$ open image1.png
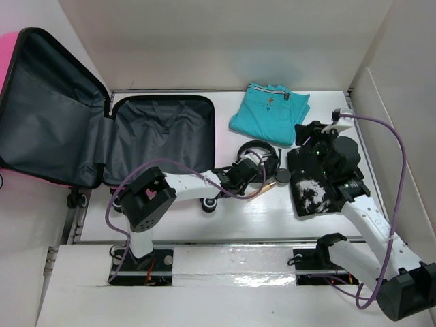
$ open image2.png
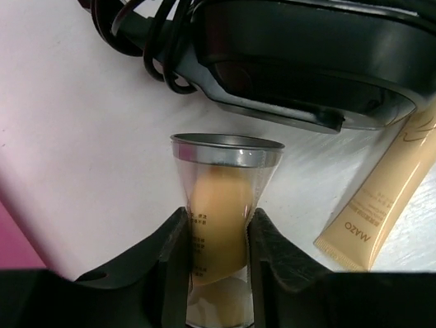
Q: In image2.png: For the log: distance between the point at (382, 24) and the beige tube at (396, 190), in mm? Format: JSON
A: {"estimate_mm": 86}
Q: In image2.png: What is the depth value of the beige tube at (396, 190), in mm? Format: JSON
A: {"estimate_mm": 143}
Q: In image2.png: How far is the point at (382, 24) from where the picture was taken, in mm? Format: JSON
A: {"estimate_mm": 83}
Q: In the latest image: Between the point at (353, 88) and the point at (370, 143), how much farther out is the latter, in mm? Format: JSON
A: {"estimate_mm": 61}
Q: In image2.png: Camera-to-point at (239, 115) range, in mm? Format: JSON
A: {"estimate_mm": 161}
